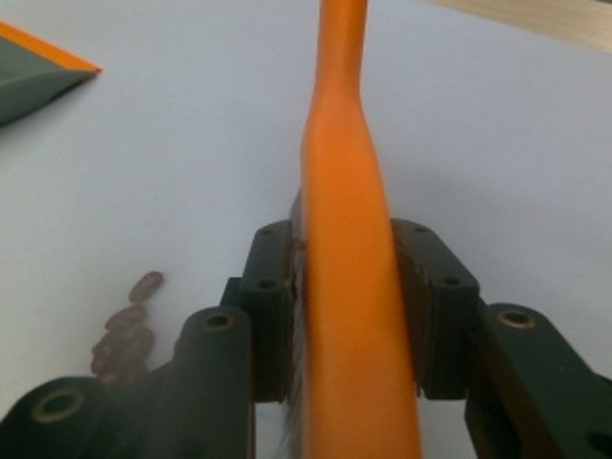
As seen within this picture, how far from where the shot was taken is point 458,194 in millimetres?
195

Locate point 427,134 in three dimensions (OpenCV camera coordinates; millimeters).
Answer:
(64, -50, 218)

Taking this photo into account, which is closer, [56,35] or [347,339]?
[347,339]

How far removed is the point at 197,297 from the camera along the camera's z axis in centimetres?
17.0

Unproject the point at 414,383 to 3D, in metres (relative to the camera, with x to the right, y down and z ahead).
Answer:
(0.019, 0.027, 0.074)

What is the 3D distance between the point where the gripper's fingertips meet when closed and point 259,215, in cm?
8.7

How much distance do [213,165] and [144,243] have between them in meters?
0.053

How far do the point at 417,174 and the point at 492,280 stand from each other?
0.202 feet

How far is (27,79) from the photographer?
228 mm

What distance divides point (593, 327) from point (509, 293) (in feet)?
0.103

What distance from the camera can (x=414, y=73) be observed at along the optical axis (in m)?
0.247

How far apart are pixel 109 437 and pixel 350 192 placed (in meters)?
0.062

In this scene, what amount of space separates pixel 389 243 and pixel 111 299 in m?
0.132

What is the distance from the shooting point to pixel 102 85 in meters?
0.257

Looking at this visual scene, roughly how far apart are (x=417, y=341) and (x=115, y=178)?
183 millimetres

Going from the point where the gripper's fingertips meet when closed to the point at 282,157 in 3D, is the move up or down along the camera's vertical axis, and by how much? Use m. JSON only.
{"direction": "up", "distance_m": 0.043}

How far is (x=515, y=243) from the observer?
179 mm

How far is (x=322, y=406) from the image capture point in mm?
69

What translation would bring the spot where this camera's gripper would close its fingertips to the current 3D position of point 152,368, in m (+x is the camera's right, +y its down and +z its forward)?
(-0.066, 0.046, 0.042)

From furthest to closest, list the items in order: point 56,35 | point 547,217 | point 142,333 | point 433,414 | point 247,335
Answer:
1. point 56,35
2. point 547,217
3. point 142,333
4. point 433,414
5. point 247,335

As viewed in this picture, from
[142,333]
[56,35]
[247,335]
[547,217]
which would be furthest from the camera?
[56,35]

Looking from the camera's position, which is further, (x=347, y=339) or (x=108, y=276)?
(x=108, y=276)

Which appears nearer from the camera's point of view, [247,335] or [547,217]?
[247,335]

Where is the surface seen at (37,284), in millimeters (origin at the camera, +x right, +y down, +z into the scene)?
(-116, 24, 178)

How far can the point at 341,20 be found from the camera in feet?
0.322

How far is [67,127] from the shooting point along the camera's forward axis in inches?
9.30

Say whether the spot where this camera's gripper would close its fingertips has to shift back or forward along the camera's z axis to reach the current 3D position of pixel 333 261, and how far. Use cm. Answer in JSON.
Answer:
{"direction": "back", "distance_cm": 2.9}
